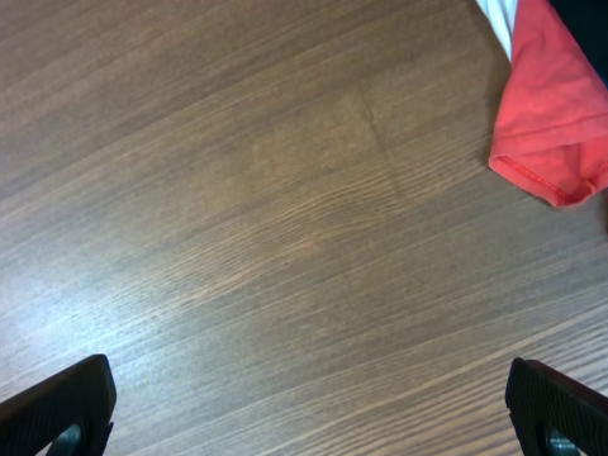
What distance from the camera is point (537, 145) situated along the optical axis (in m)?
0.287

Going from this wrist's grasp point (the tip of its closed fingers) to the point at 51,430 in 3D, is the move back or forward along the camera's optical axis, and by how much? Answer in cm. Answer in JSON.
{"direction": "back", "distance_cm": 2.1}

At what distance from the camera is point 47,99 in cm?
36.0

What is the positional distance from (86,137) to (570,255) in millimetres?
392

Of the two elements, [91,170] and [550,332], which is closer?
[550,332]

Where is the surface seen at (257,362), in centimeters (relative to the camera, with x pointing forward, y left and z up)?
(31.2, 3.4, -10.2)

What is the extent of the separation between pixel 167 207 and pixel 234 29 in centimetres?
15.7

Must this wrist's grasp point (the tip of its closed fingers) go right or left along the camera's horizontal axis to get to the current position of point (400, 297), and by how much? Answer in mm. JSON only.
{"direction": "right", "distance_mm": 69}

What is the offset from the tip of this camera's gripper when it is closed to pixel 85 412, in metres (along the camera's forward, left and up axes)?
(-0.010, 0.048, -0.003)

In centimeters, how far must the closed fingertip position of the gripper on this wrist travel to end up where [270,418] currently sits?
23.9

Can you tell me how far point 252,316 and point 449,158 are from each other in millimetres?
191

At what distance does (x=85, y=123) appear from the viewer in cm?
35.3

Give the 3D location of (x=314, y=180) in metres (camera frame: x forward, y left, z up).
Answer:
(0.319, -0.009, 0.037)

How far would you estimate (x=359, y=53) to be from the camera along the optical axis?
324 millimetres

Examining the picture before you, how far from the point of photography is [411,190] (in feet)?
1.009

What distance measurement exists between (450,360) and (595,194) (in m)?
0.160

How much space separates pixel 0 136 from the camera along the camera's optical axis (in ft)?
1.192

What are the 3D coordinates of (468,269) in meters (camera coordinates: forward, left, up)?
(0.296, -0.120, -0.030)

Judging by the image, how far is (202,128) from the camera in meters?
0.337

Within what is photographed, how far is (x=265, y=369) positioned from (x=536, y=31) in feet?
1.054

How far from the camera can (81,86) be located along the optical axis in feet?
1.169

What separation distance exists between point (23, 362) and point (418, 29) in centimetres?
41.5

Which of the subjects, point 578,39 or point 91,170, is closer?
point 578,39

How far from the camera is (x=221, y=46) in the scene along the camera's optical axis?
13.45 inches

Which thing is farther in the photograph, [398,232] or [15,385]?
[15,385]
